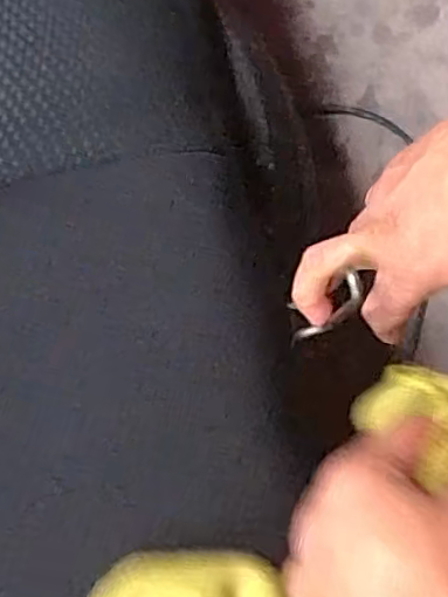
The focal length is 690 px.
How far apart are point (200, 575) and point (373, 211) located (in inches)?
7.33

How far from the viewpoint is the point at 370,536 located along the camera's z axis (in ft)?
0.79

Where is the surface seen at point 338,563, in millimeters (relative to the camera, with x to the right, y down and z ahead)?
(40, 89, 248)

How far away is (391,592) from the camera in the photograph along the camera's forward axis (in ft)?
0.75

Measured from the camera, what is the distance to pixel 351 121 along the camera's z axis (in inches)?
24.75

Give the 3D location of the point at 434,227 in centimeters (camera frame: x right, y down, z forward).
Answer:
(9.9, -3.3, 31.4)

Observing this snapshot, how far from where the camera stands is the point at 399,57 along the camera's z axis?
62.2 centimetres

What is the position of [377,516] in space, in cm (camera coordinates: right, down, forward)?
(5.3, 7.3, 24.4)

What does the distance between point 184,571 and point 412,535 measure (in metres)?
0.13

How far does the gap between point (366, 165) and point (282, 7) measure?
0.608 feet

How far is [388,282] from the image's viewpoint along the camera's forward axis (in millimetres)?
336

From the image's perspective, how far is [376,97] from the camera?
0.62m

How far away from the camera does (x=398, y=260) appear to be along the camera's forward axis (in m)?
0.33

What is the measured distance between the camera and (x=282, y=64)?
637 millimetres

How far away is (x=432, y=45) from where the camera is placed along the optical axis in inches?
24.12

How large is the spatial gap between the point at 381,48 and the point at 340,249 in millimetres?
366
